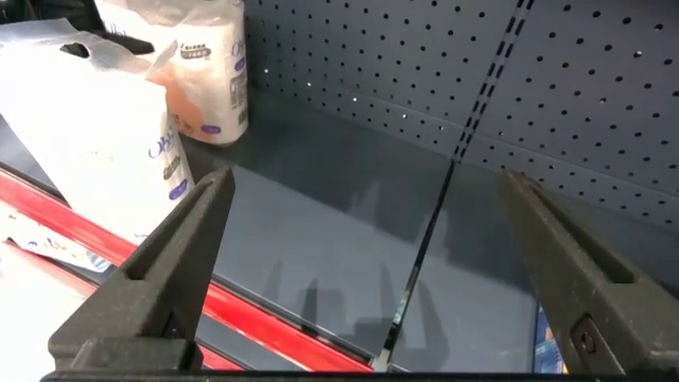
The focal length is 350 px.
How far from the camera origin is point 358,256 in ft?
1.239

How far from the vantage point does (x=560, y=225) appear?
0.099m

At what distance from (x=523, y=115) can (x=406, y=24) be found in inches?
6.82

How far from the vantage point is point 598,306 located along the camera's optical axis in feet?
0.253

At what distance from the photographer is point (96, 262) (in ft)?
2.514

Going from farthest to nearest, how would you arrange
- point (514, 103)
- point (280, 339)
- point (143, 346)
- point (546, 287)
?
point (514, 103)
point (280, 339)
point (546, 287)
point (143, 346)

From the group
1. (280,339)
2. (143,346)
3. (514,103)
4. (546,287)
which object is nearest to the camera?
(143,346)

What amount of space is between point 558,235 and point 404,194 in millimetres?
344

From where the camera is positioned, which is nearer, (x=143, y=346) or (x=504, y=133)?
(x=143, y=346)

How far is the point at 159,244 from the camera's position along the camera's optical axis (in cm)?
9.0

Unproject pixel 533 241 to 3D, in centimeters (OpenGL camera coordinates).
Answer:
(5.8, -1.5, -10.7)

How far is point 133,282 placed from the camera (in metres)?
0.078

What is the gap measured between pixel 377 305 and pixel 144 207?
0.784ft

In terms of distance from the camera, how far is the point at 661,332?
0.068 metres

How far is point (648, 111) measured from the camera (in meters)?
0.359

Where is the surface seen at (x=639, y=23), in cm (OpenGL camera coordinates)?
(26.9, 15.2, -31.7)

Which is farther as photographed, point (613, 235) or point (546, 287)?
point (613, 235)

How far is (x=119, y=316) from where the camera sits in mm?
70

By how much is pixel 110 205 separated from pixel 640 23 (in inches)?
20.23

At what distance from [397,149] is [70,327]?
1.492ft

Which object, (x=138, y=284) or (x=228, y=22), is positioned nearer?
(x=138, y=284)

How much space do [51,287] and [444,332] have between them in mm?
1111

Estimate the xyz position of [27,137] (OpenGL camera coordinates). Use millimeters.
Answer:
(-260, 45, -286)
